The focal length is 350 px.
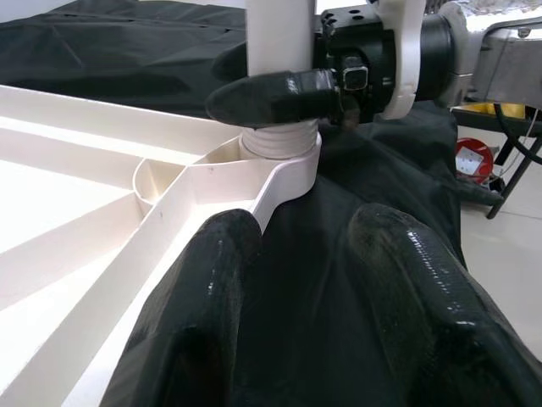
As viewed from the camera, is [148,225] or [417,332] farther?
[148,225]

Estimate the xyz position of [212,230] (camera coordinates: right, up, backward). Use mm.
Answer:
(-14, -6, -78)

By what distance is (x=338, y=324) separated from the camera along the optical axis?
0.19 meters

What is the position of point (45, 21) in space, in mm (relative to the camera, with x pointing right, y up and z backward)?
(-345, 275, -505)

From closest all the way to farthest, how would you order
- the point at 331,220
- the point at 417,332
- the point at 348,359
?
the point at 417,332, the point at 348,359, the point at 331,220

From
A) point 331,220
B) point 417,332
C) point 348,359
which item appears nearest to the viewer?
point 417,332

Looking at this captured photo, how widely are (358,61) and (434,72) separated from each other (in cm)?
4.6

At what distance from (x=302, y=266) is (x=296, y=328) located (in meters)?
0.04

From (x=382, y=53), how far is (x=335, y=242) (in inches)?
4.64

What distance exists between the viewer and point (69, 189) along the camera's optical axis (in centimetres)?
24.5

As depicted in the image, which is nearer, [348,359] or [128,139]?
[348,359]

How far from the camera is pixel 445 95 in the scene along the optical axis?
0.650ft

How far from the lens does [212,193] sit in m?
0.22

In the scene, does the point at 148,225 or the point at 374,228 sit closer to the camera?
the point at 374,228

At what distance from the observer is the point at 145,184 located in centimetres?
22.4

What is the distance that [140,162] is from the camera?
235 mm

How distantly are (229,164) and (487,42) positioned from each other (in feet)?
0.51

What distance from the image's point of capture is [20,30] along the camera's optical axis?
477 mm

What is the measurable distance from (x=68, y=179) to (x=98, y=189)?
3.0cm

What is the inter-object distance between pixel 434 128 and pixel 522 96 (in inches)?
6.66

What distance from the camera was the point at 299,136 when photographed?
0.21 metres

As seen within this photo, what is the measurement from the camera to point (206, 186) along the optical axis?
0.22 m

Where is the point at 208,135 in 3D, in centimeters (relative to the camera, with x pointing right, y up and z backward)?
(-4.8, 5.0, -24.5)
